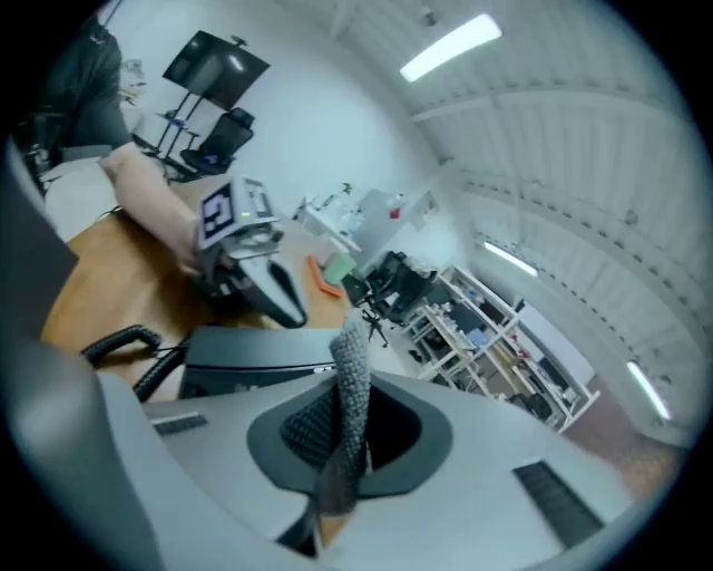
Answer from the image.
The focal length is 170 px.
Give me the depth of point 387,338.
101.4 inches.
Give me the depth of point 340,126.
70.8 inches.
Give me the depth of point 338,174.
84.6 inches.
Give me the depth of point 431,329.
114.6 inches.
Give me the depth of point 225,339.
5.2 inches.
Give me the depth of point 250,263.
6.8 inches.
